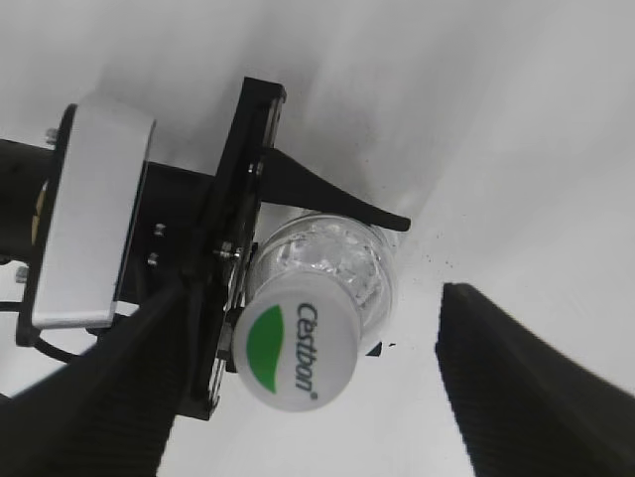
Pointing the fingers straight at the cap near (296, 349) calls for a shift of 0.2in left and 0.0in down.
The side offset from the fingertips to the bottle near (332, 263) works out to 0.3in right.
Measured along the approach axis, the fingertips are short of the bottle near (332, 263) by 2.6in.
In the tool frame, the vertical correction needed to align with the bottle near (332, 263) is 0.8in down.
